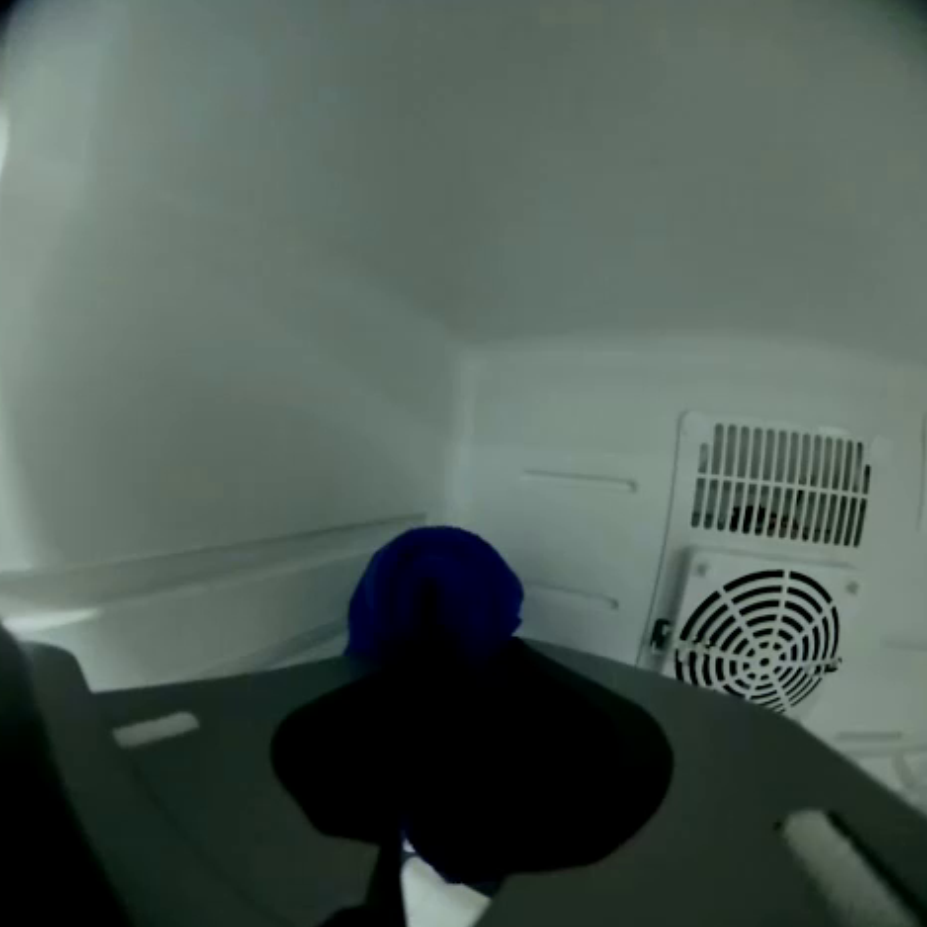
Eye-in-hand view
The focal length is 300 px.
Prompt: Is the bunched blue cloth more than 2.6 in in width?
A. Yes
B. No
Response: B

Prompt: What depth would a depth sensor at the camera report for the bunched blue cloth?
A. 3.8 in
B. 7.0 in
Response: A

